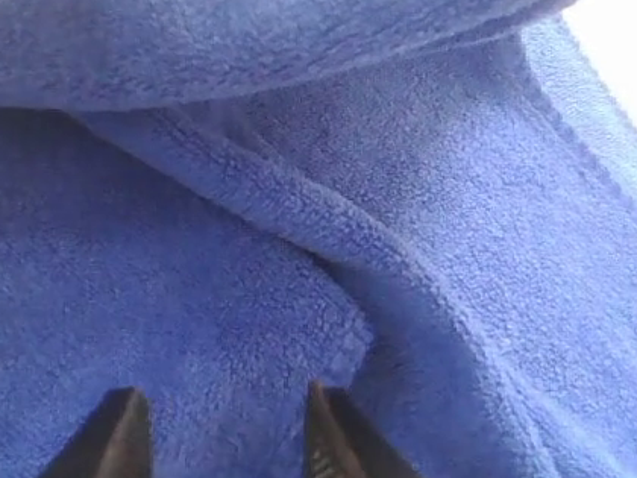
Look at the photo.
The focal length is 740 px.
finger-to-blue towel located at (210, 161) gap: 6.7 centimetres
